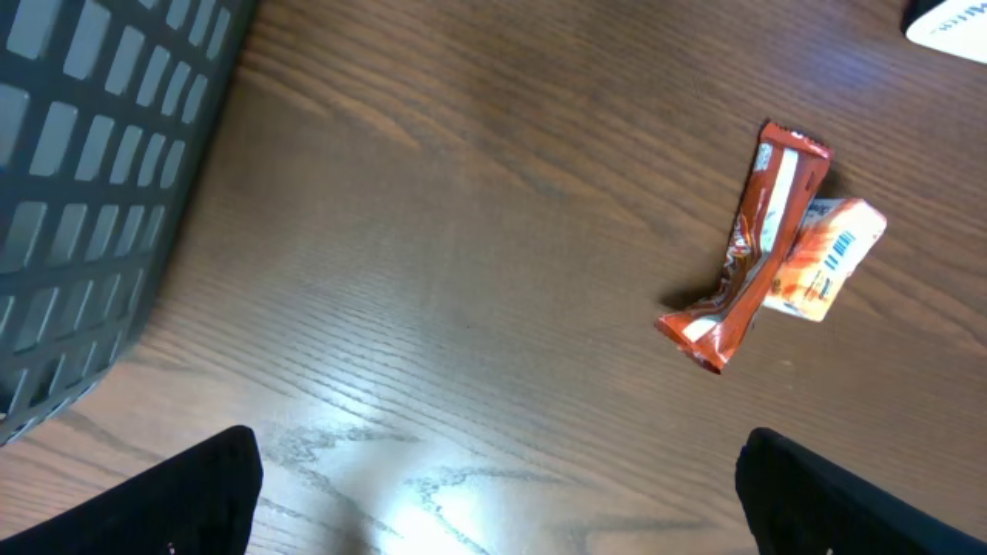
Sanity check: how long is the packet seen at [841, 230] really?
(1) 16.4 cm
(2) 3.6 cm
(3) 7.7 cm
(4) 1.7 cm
3
